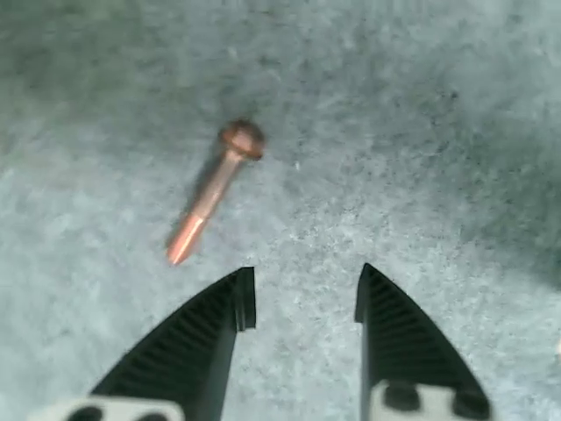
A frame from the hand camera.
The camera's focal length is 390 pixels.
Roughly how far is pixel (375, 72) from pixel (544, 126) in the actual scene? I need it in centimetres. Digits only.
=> 8.1
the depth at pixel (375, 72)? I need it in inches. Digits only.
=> 6.5
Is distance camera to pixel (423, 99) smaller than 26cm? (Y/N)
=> Y
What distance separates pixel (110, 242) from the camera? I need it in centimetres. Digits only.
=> 19.4
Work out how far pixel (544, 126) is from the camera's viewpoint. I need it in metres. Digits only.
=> 0.176
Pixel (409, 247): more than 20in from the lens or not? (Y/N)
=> N
